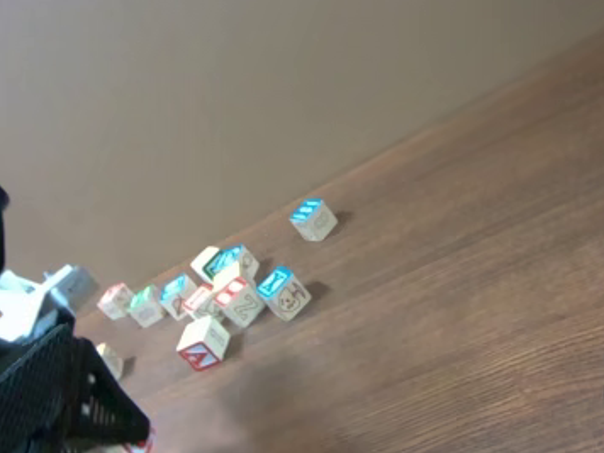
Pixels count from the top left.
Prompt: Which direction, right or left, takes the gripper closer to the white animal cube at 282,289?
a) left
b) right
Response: a) left

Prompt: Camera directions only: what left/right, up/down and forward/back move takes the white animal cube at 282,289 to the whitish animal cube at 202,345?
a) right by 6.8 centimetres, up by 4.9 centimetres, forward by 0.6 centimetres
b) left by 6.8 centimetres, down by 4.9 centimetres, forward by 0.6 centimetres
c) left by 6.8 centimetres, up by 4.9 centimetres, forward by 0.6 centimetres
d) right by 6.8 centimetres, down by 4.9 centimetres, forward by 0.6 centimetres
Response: b) left by 6.8 centimetres, down by 4.9 centimetres, forward by 0.6 centimetres

